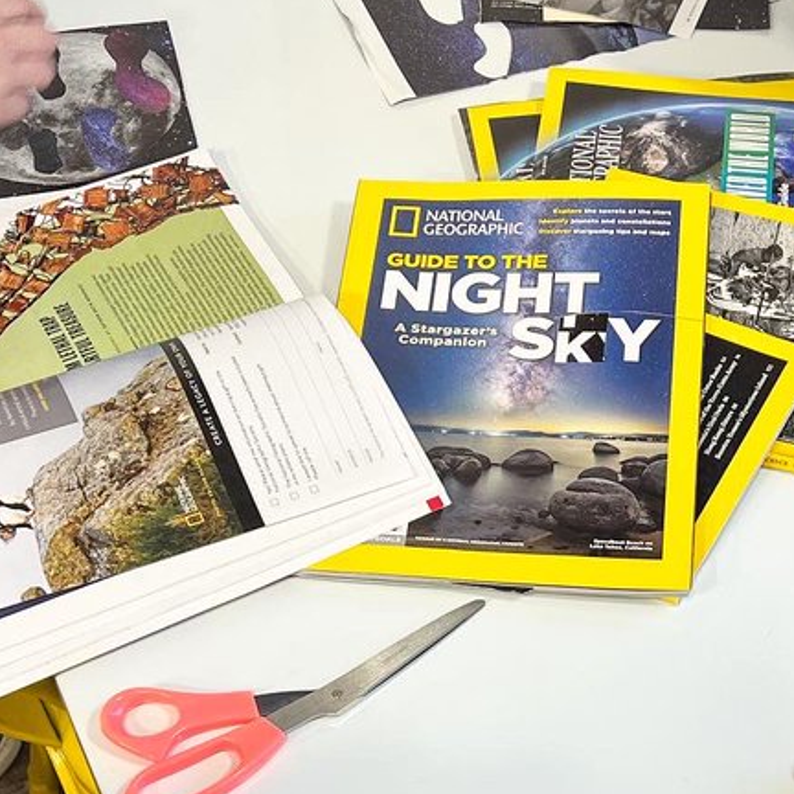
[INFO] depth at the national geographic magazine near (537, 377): 1.0 m
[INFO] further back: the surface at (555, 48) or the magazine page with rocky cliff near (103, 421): The surface at (555, 48)
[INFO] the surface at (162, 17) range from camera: 1.2 m
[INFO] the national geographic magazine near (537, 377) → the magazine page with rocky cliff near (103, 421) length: 0.2 m
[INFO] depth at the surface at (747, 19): 1.3 m
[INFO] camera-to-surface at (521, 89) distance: 1.2 m
